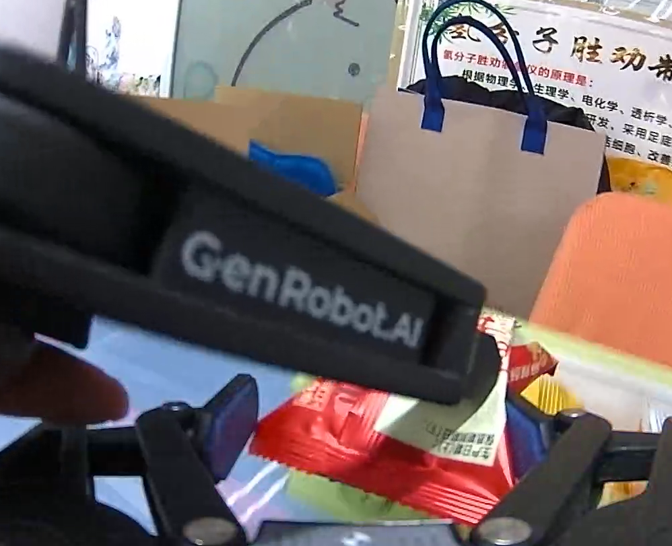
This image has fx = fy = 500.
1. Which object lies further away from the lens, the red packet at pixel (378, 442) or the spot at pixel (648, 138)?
spot at pixel (648, 138)
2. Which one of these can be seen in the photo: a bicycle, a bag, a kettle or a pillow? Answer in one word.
Bag
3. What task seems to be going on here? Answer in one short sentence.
A gripper is picking up or holding a red snack packet.
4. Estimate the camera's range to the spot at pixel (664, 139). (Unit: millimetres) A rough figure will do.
815
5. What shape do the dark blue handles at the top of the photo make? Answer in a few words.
Upside-down U shapes
